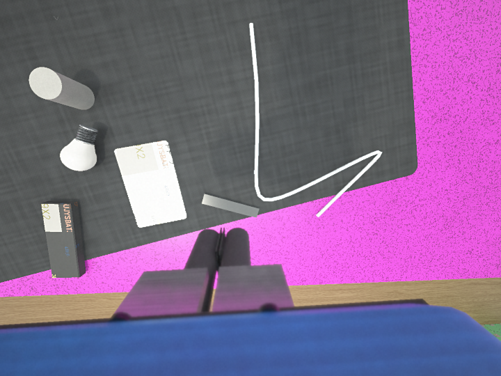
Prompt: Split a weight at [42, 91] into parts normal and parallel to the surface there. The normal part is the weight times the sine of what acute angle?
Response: About 90°.

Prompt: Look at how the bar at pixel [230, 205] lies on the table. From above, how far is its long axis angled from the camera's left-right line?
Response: About 17°.

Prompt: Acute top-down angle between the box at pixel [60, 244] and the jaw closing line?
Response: About 85°.

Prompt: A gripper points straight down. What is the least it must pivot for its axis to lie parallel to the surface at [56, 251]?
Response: About 90°.

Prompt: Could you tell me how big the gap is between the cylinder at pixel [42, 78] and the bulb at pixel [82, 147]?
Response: About 1.6cm.

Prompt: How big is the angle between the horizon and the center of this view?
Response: About 79°.

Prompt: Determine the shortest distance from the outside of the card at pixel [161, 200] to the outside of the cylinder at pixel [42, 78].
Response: About 4.4cm.

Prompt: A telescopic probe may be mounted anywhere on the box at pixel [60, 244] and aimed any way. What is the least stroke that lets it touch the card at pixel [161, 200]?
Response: About 5.1cm.

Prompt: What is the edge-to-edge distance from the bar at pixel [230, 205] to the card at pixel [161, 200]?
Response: About 2.0cm.

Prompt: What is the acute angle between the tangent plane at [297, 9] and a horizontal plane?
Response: About 0°.

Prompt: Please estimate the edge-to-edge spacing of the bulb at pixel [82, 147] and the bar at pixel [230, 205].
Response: About 10.7cm.

